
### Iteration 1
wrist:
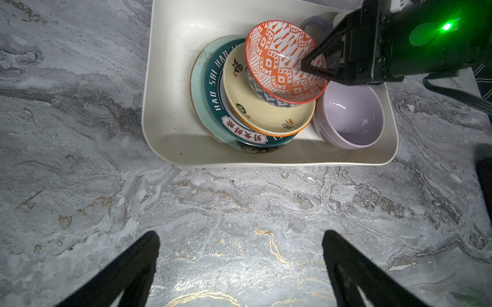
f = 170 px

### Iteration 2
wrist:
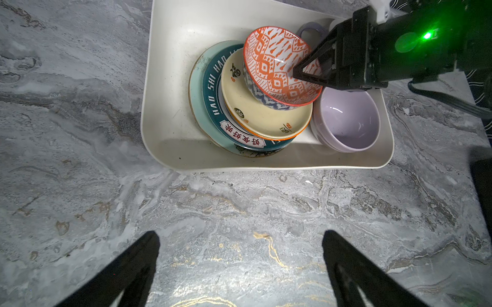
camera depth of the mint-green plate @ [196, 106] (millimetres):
256
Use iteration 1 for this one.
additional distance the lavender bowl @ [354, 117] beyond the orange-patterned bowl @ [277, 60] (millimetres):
45
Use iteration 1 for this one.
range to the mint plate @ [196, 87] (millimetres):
257
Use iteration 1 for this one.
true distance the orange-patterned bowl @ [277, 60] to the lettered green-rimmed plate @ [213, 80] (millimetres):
103
